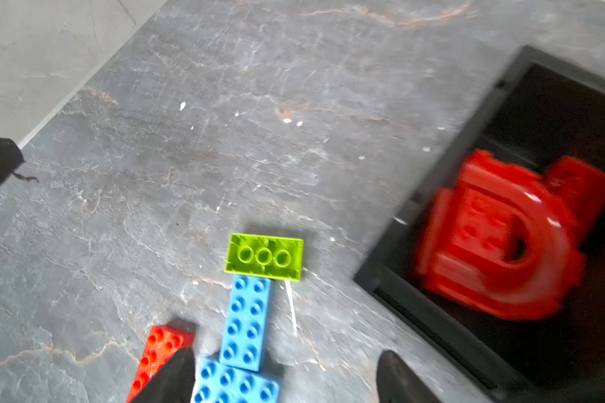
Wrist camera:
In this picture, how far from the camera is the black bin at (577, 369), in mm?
approximately 136 mm

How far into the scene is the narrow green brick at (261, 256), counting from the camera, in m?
approximately 0.232 m

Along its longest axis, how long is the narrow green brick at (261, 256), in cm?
approximately 6.4 cm

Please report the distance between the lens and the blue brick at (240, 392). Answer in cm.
approximately 20.1 cm

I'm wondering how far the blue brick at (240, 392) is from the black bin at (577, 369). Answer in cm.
approximately 19.9 cm

